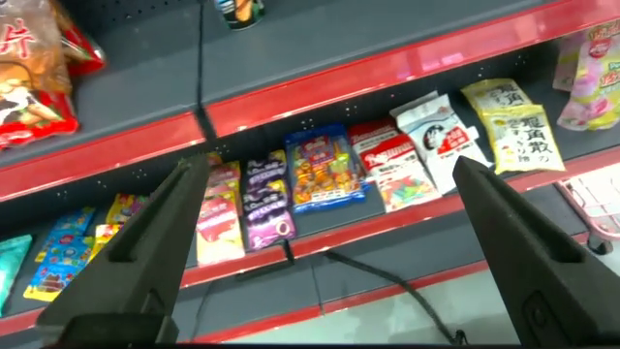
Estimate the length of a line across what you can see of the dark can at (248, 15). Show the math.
Physical span ~ 5.8 cm
Edges: (223, 15), (263, 15)
Span in the image = 263 - 223 = 40 px
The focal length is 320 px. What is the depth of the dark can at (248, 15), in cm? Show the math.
Depth = focal length * physical span / span in the image = 320 * 5.8 / 40 = 46.4 cm
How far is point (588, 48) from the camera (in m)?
0.627
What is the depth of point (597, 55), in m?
0.629
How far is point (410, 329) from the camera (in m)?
1.017
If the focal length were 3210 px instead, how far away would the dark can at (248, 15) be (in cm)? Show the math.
Depth = focal length * physical span / span in the image = 3210 * 5.8 / 40 = 465.4 cm
